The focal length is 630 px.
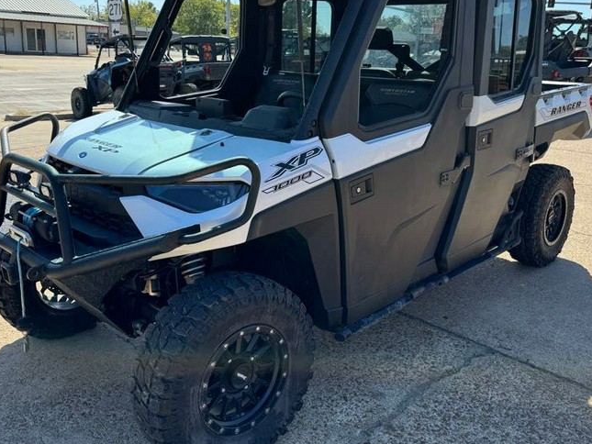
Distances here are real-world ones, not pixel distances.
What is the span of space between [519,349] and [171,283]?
2309 mm

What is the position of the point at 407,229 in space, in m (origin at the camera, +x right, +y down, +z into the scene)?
(0.63, 0.04, 3.50)

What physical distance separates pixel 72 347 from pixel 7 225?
109 cm

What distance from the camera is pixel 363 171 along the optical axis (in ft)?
10.2

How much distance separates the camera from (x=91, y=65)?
41700 mm

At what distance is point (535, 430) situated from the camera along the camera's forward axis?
3218 millimetres

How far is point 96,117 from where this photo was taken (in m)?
3.93

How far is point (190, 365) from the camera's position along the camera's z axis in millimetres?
2576

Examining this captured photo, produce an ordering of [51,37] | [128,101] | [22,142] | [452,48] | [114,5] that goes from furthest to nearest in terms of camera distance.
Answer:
[51,37]
[114,5]
[22,142]
[128,101]
[452,48]

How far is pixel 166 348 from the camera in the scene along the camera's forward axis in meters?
2.56

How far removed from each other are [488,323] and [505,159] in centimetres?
116

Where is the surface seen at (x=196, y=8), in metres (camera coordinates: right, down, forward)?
(-1.16, -2.51, 7.35)

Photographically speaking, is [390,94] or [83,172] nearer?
[83,172]

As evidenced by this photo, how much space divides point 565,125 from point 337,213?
292cm

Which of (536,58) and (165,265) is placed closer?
(165,265)

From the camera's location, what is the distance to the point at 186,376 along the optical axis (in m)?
2.58

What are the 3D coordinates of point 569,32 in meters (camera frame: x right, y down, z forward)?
(6.79, -4.71, 15.46)

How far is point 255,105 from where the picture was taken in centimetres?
443

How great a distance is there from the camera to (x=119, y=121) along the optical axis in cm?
377

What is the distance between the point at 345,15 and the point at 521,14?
170 centimetres

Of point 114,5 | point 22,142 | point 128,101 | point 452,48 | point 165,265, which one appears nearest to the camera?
point 165,265

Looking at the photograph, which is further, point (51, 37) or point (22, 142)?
point (51, 37)

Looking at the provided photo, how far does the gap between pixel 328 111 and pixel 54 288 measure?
1.65m
